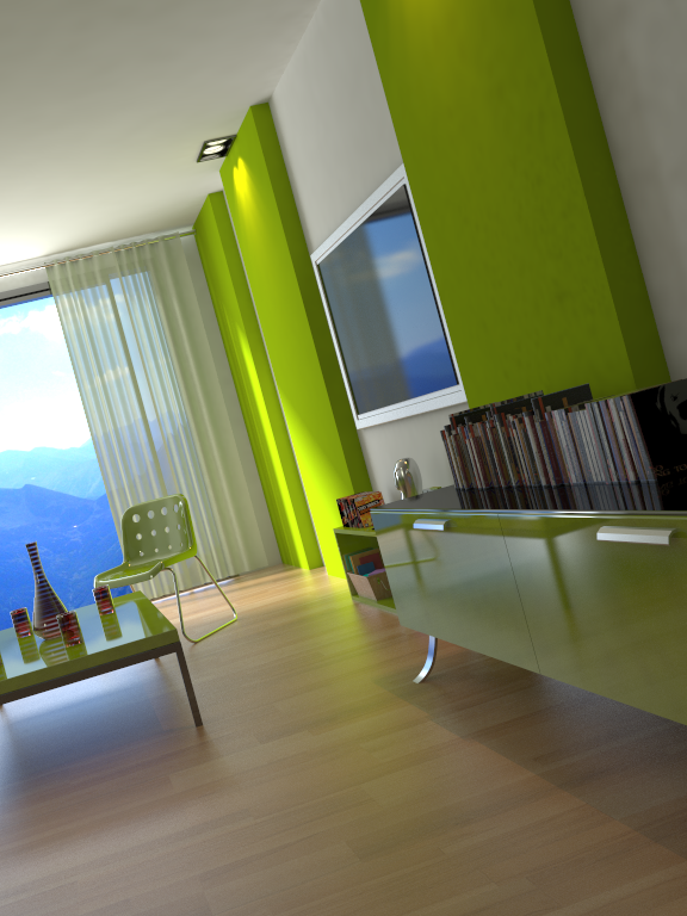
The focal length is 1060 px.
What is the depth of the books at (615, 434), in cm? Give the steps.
Endpoints: (602, 399), (633, 482)
Actual span ≈ 20.4 cm
Apparent span = √((633 − 602)² + (482 − 399)²) = 89 px
Depth = focal length × actual span ÷ apparent span = 1060 × 20.4 ÷ 89 = 243.0 cm
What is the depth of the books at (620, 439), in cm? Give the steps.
Endpoints: (608, 398), (642, 482)
Actual span ≈ 20.7 cm
Apparent span = √((642 − 608)² + (482 − 398)²) = 91 px
Depth = focal length × actual span ÷ apparent span = 1060 × 20.7 ÷ 91 = 241.1 cm
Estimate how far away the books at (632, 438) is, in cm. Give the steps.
Endpoints: (617, 396), (644, 482)
Actual span ≈ 20.0 cm
Apparent span = √((644 − 617)² + (482 − 396)²) = 90 px
Depth = focal length × actual span ÷ apparent span = 1060 × 20.0 ÷ 90 = 235.6 cm
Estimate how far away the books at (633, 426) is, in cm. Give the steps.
Endpoints: (639, 391), (660, 478)
Actual span ≈ 19.6 cm
Apparent span = √((660 − 639)² + (478 − 391)²) = 89 px
Depth = focal length × actual span ÷ apparent span = 1060 × 19.6 ÷ 89 = 233.4 cm
